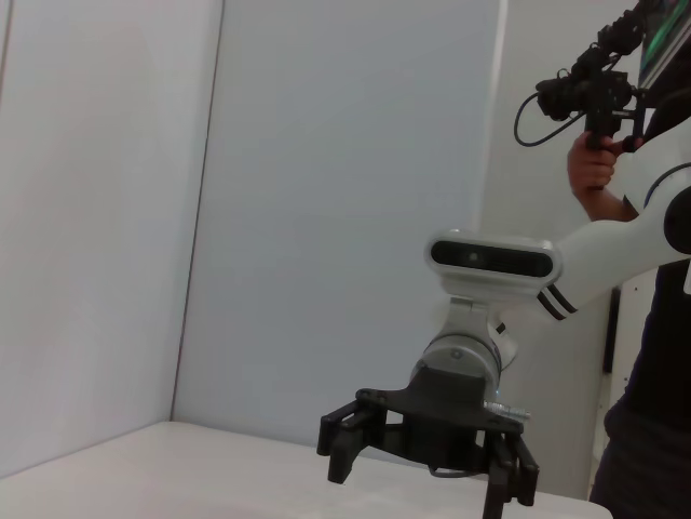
**Is point (355, 361) less than 2 meters away from where the picture was taken?
A) Yes
B) No**
A

**Estimate the camera's range to point (81, 131).
A) 0.155 meters
B) 0.321 meters
C) 0.668 meters**
C

**Could you figure out which of point (92, 412) and point (243, 421) is farther away?
A) point (243, 421)
B) point (92, 412)**
A

**How much farther than point (186, 456) is point (300, 430) from the camera?
A) 0.120 meters
B) 0.263 meters**
A

**Calculate the distance from point (186, 456) to point (81, 131).
A) 0.134 meters
B) 0.227 meters
C) 0.385 meters
D) 0.652 meters**
C

**Estimate the distance from the camera to point (341, 364).
A) 0.870 meters
B) 0.509 meters**
A

**Estimate the real-world distance between point (300, 430) and point (243, 421).
A) 0.083 meters
B) 0.357 meters
C) 0.172 meters
D) 0.742 meters**
A

